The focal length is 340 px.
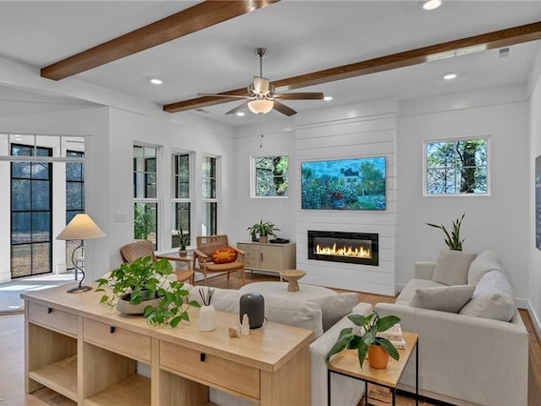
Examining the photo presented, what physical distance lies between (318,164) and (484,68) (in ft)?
8.59

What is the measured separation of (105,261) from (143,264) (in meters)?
3.00

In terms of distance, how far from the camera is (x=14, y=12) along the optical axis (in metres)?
2.78

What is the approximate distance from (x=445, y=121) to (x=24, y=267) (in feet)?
24.2

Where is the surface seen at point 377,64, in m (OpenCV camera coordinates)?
(1.15, -1.48, 3.63)

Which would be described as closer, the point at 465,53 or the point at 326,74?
the point at 465,53

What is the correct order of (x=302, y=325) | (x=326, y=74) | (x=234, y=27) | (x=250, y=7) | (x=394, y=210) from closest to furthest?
(x=302, y=325) < (x=250, y=7) < (x=234, y=27) < (x=326, y=74) < (x=394, y=210)

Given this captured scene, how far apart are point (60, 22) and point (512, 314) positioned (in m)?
4.15

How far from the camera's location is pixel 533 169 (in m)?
3.82

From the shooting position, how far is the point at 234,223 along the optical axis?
7089mm

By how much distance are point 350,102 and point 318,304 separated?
396 cm

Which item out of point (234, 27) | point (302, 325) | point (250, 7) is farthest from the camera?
point (234, 27)

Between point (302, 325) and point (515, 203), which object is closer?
point (302, 325)

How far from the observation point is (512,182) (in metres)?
4.48

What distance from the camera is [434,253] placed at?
4966 millimetres

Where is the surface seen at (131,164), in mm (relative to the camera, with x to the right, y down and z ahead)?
(-2034, -567, 5041)

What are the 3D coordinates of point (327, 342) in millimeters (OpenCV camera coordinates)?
(311, 763, 1861)

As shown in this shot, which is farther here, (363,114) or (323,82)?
(363,114)

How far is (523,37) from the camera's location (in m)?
2.95

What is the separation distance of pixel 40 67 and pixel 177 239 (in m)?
3.20

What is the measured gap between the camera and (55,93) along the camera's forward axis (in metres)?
4.17

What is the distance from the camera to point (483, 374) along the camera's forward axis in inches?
85.9

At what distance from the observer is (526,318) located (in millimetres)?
4023
